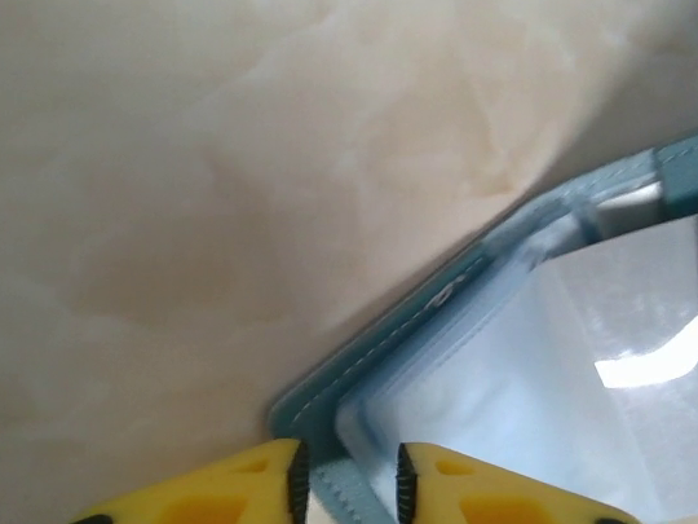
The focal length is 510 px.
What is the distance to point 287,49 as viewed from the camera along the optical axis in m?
0.085

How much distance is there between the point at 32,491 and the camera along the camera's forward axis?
0.079m

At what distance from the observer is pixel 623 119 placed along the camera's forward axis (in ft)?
0.405

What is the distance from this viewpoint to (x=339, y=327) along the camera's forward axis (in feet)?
0.323

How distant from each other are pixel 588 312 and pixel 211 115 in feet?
0.296

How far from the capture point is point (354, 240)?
9.7 cm

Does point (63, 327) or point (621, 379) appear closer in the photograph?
point (63, 327)

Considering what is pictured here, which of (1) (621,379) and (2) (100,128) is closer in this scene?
(2) (100,128)

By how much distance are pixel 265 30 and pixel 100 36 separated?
25 mm

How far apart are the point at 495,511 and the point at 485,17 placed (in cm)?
8.9

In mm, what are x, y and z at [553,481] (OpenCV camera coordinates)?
(51, 54, 123)

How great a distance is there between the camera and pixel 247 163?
0.280 feet

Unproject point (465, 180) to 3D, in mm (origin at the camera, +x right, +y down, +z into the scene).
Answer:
(24, -17, 106)

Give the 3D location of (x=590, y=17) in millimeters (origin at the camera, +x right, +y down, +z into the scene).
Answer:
(53, -54, 113)

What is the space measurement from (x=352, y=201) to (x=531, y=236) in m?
0.043

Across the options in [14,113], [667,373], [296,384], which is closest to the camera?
[14,113]

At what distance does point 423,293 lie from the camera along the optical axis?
10.5 cm

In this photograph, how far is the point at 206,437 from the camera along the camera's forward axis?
0.295 feet

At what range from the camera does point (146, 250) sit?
8.1cm

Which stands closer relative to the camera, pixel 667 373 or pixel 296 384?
pixel 296 384

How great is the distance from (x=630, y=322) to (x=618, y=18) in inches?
2.74

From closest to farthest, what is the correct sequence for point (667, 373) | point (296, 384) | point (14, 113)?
1. point (14, 113)
2. point (296, 384)
3. point (667, 373)
